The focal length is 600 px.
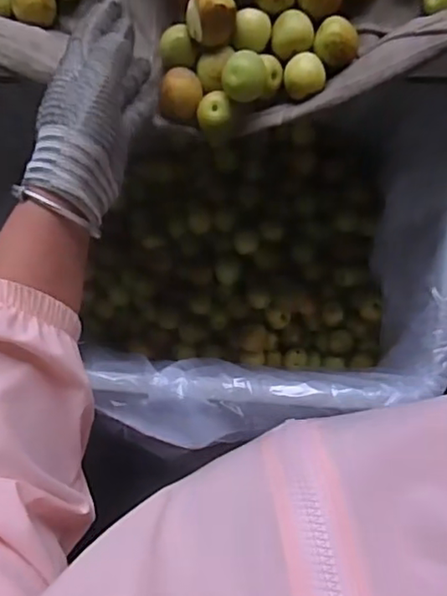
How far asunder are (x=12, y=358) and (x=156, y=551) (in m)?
0.160

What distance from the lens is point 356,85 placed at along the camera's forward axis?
0.504 metres

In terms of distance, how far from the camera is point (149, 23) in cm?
54.0

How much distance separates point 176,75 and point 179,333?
34.9 cm

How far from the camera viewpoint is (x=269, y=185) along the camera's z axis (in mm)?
813

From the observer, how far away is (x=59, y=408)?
1.240ft

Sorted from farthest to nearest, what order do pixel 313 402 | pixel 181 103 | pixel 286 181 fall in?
pixel 286 181, pixel 313 402, pixel 181 103

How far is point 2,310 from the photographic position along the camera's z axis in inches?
14.34

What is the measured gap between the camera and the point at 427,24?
1.617ft

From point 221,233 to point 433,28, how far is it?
0.366 metres

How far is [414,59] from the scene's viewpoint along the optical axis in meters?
0.489

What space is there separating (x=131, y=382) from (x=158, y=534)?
0.324 m

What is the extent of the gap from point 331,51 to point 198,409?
318 mm

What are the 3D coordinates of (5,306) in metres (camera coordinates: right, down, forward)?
(-0.132, 0.008, 0.366)

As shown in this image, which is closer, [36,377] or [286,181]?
[36,377]

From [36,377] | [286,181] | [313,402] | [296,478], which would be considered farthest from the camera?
[286,181]

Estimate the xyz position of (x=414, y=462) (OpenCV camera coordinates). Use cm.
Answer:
(8.6, 7.5, 26.4)

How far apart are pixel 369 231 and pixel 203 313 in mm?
229

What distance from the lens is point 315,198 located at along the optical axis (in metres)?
0.823

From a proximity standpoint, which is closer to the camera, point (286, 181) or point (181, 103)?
point (181, 103)

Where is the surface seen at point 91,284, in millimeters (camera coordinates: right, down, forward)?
(-189, -13, 875)

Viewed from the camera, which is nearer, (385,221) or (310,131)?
(385,221)

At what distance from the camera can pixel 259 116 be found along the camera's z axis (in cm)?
52.7
